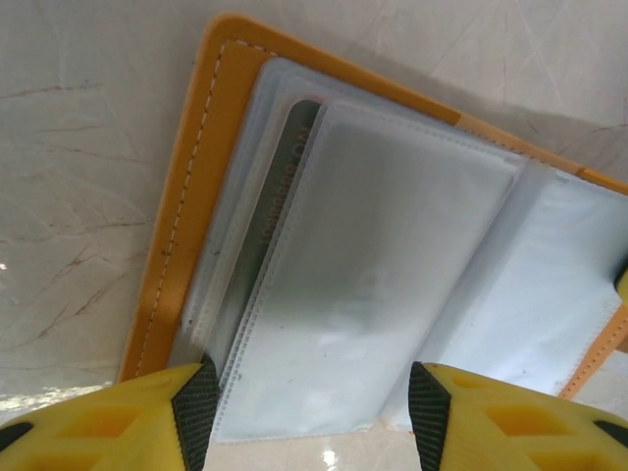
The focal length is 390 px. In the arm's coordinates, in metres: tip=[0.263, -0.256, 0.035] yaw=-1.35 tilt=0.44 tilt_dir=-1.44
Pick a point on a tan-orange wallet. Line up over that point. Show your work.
Tan-orange wallet: at (238, 44)
Going straight down, the gripper lands at: (300, 364)
Gap right in the picture ≈ -0.007 m
Gap up in the picture ≈ 0.072 m
Picture right, in the arm's axes = (cos(yaw), sin(yaw)) = (cos(-1.35), sin(-1.35)) = (0.219, -0.976)
Picture up, in the arm's axes = (-sin(yaw), cos(yaw)) = (0.976, 0.219)
Move = gap right * picture right + gap up * picture up = -0.007 * (0.219, -0.976) + 0.072 * (0.976, 0.219) = (0.069, 0.023) m
New position = tip + move = (0.263, -0.256) + (0.069, 0.023) = (0.332, -0.233) m
Distance to move = sqrt(0.069^2 + 0.023^2) = 0.073 m
Lined up before the move (within 0.02 m)? 0.073 >= 0.02, so no
